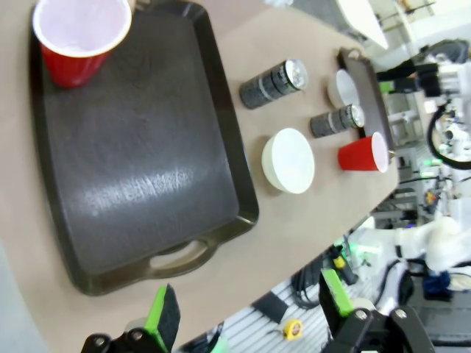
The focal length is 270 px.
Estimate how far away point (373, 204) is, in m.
0.716
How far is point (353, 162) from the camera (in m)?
0.572
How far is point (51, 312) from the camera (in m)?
0.242
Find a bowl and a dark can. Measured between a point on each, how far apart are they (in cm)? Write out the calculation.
Bowl: pixel (288, 165), depth ≈ 44.6 cm
Dark can: pixel (287, 77), depth ≈ 36.5 cm
Gap in the image plane ≈ 12.6 cm
Depth gap = 44.6 − 36.5 = 8.1 cm
Straight-line distance = √(gap in the image plane² + depth gap²) = √(12.6² + 8.1²) = 15.0 cm
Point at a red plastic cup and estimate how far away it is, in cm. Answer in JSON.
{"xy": [366, 154], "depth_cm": 53.4}
